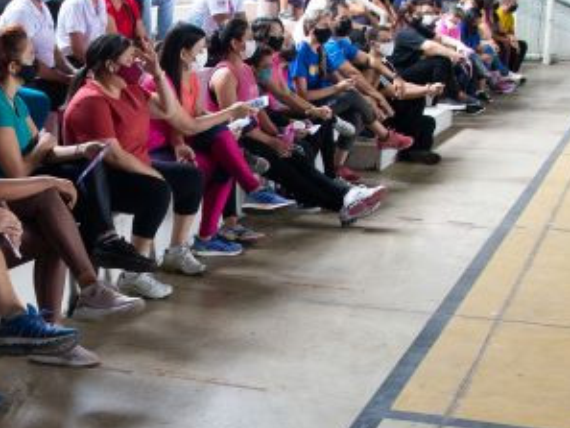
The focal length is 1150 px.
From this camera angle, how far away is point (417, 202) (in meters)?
7.62

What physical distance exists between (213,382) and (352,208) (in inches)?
110

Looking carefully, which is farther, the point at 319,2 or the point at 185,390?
the point at 319,2

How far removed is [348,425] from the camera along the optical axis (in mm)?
3810

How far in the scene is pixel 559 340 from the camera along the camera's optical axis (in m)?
4.79

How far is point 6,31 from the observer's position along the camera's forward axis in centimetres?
441

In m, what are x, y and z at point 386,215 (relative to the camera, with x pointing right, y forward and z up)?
(0.61, 7.18, -0.02)

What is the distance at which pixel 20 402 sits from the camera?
3912 mm

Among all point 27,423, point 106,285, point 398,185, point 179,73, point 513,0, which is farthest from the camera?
point 513,0

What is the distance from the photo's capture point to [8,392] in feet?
13.1

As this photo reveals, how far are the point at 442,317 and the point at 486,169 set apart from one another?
3971mm

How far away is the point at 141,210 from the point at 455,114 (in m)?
7.10

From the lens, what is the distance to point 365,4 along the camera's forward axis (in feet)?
35.0

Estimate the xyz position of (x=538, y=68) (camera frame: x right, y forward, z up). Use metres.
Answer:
(3.78, 18.18, 2.19)

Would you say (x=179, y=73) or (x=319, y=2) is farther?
(x=319, y=2)

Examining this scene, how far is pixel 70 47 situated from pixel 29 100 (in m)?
1.14

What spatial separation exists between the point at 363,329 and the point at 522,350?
25.3 inches

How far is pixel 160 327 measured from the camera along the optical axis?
4.82 metres

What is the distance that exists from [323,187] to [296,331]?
205cm

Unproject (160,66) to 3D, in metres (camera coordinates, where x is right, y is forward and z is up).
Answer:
(-0.65, 5.98, 0.77)

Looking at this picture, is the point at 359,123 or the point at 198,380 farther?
the point at 359,123

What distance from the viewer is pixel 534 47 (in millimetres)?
19639

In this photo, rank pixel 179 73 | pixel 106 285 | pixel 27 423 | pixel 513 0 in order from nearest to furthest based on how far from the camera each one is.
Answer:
pixel 27 423 → pixel 106 285 → pixel 179 73 → pixel 513 0
